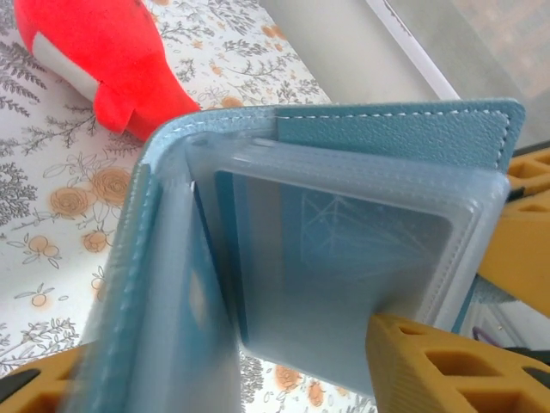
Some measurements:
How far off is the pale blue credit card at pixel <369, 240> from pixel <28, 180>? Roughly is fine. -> 0.29 m.
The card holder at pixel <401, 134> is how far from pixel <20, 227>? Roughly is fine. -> 0.28 m.
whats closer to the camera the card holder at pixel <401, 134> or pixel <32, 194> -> The card holder at pixel <401, 134>.
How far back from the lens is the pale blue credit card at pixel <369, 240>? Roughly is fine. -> 0.08 m.
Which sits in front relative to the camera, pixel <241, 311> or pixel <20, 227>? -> Pixel <241, 311>.
